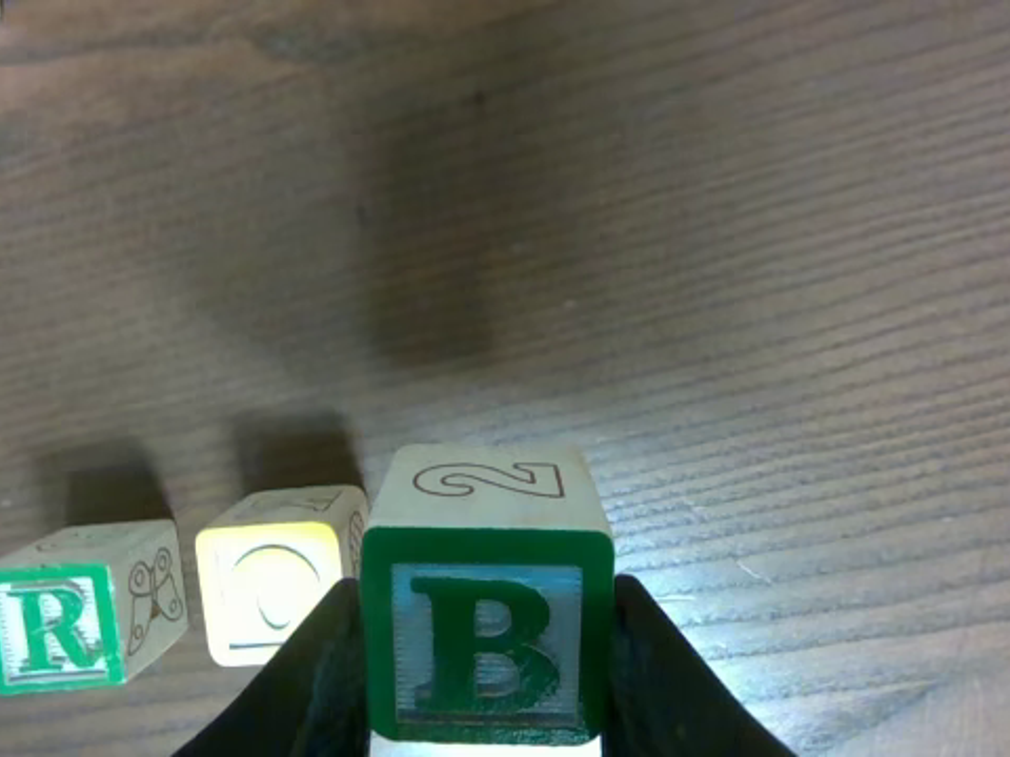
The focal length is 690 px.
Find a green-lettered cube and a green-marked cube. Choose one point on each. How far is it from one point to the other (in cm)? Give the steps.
Green-lettered cube: at (83, 617), depth ≈ 14.3 cm
Green-marked cube: at (487, 545), depth ≈ 7.8 cm
Gap in the image plane ≈ 8.9 cm
Depth gap = 14.3 − 7.8 = 6.5 cm
Distance = √(gap in the image plane² + depth gap²) = √(8.9² + 6.5²) = 11.0 cm
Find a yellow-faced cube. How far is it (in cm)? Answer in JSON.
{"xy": [280, 545], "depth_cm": 13.9}
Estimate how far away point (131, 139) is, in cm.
16.2
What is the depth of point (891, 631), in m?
0.165
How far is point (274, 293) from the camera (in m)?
0.164
